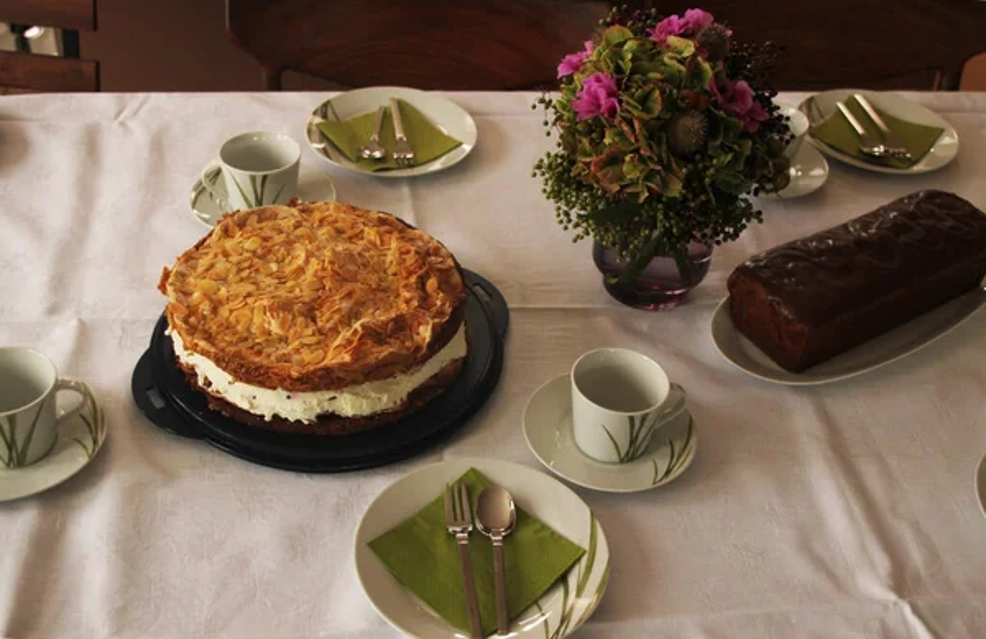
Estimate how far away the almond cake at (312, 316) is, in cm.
109.8
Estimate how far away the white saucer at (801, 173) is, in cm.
154.4
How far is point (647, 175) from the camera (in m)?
1.13
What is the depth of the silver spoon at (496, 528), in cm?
100.0
